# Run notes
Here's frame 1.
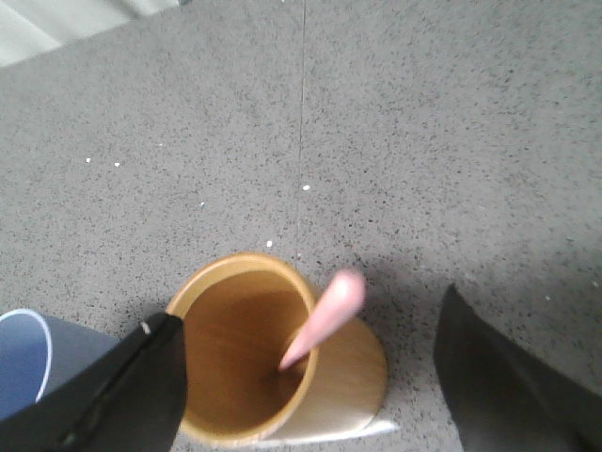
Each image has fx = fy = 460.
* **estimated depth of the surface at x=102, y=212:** 46.5 centimeters
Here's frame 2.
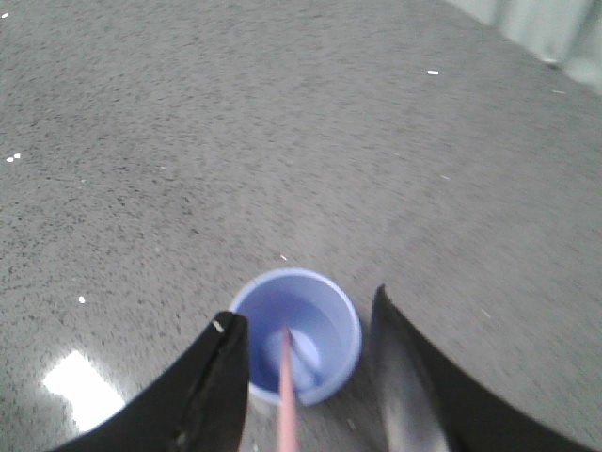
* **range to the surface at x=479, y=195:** 43.7 centimeters
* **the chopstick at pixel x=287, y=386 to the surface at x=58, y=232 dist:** 27.3 centimeters
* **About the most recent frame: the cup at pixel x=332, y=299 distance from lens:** 28.8 centimeters
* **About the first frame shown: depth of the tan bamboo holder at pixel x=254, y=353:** 28.2 centimeters
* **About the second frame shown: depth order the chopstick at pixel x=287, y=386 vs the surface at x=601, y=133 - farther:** The surface at x=601, y=133
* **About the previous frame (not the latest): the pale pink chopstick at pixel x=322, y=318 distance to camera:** 13.6 centimeters
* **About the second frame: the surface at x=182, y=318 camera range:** 37.2 centimeters
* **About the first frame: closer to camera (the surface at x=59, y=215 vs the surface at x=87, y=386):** The surface at x=87, y=386
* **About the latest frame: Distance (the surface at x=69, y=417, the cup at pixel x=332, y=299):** 21.4 centimeters
